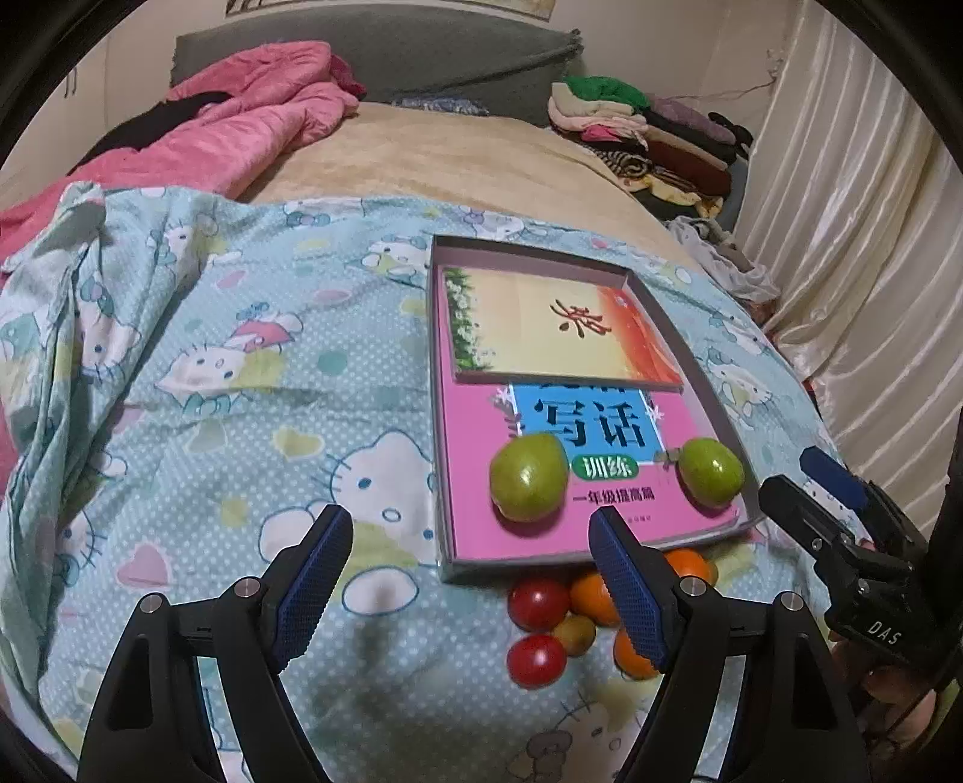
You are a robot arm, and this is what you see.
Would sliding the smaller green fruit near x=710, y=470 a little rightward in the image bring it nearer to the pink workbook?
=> No
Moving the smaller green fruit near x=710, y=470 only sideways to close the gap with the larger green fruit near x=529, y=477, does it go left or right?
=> Left
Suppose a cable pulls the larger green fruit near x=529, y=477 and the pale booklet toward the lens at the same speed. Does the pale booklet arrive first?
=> No
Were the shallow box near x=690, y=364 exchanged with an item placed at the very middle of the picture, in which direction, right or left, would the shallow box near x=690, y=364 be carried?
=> Left
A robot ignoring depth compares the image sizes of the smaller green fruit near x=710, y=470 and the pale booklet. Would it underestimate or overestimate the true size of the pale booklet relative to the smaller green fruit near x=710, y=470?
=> Underestimate
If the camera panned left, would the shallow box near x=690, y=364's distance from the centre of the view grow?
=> Yes
